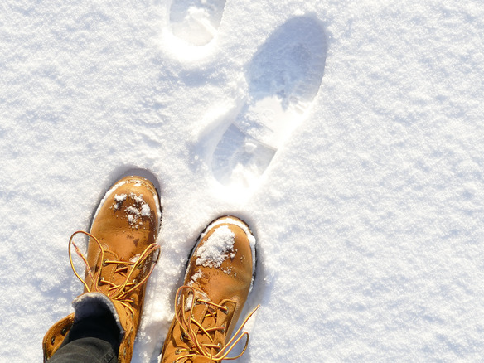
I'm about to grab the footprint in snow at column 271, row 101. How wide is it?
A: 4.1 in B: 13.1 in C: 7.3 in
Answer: A
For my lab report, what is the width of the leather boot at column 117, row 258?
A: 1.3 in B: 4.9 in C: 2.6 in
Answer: B
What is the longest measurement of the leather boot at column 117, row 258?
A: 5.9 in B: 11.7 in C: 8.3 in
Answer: B
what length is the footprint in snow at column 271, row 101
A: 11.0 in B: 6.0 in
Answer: A
